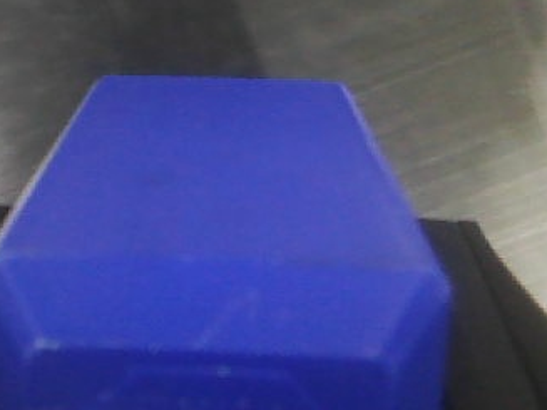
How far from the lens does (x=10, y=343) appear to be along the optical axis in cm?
7.2

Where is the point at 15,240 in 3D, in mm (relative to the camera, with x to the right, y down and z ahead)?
(-25, 3, 79)

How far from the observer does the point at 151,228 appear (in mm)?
83

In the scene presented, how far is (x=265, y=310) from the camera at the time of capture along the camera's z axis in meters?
0.075

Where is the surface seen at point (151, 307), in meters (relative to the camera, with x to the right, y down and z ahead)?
(-0.011, 0.009, 0.074)

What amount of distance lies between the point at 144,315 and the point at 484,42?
21.4 cm

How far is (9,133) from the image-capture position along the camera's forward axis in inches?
9.60

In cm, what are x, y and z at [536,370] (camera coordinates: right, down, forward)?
(2.5, 1.6, 8.8)

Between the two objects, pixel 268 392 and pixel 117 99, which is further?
pixel 117 99

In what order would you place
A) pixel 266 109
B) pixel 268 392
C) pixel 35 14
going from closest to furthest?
pixel 268 392
pixel 266 109
pixel 35 14

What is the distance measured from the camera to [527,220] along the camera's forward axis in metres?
0.262

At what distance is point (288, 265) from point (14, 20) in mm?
196

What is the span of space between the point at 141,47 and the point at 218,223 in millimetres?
176

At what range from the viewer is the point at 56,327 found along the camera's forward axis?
7.2 cm

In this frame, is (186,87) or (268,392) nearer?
(268,392)

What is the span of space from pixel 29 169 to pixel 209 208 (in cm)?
17.0

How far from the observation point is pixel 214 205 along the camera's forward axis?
88 millimetres

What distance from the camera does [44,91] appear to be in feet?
0.805

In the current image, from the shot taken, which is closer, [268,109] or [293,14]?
[268,109]

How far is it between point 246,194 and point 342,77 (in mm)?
173

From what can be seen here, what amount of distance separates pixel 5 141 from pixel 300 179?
0.171 m

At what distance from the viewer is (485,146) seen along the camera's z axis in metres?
0.262

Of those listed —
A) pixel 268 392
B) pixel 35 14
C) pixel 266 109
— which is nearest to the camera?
pixel 268 392
